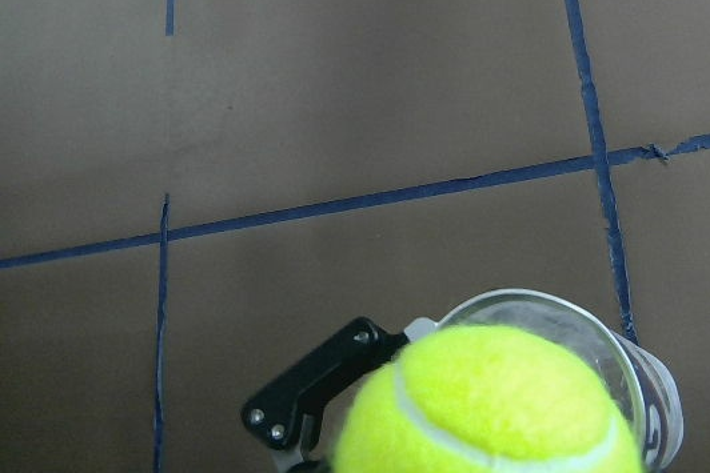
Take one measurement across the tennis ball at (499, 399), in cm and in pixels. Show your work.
Actual span ~ 5.6 cm
Opposite edges: (355, 399), (610, 399)
Span in pixels = 610 - 355 = 255 px
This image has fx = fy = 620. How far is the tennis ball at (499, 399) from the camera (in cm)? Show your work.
Distance = focal length * actual span / span in pixels = 620 * 5.6 / 255 = 13.6 cm
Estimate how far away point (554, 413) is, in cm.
12.3
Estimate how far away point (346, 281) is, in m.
0.493
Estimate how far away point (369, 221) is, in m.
0.496
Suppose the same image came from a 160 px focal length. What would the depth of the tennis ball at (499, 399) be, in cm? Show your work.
Distance = focal length * actual span / span in pixels = 160 * 5.6 / 255 = 3.5 cm
